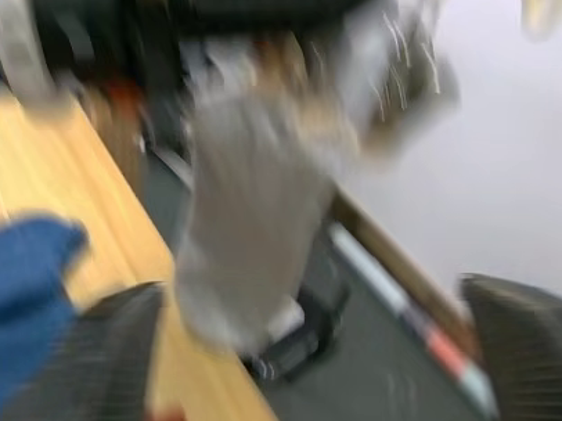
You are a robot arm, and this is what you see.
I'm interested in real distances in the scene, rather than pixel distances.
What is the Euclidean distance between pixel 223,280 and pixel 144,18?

From pixel 223,280 to pixel 144,18 it is 19.7 centimetres.

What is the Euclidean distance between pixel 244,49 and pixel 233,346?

From pixel 244,49 to pixel 233,346 it is 20.8 centimetres.

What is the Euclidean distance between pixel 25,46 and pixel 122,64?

From pixel 25,46 to pixel 122,64 it is 3.1 centimetres.

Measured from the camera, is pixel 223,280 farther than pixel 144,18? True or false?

true

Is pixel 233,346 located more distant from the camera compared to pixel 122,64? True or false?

true

